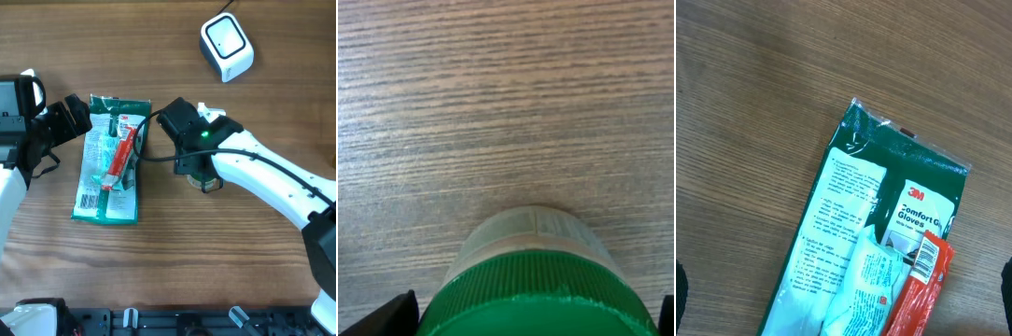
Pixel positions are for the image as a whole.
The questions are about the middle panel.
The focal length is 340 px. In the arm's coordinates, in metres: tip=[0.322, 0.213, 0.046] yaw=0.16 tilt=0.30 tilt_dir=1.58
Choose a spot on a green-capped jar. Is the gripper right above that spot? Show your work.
Green-capped jar: at (536, 303)
Where the gripper would land: (532, 247)
Gap right in the picture ≈ -0.002 m
Gap up in the picture ≈ 0.015 m, ignoring height (the point only appears below the landing spot because of the viewpoint)
Picture right, in the arm's axes = (cos(yaw), sin(yaw)) = (cos(0.16), sin(0.16)) = (0.987, 0.159)
Picture up, in the arm's axes = (-sin(yaw), cos(yaw)) = (-0.159, 0.987)
Move = gap right × picture right + gap up × picture up = -0.002 × (0.987, 0.159) + 0.015 × (-0.159, 0.987) = (-0.004, 0.014) m
Goal = tip + move = (0.322, 0.213) + (-0.004, 0.014) = (0.318, 0.227) m
Distance to move = √((-0.004)² + 0.014²) = 0.015 m
Lined up (within 0.02 m)? 0.015 < 0.02, so yes
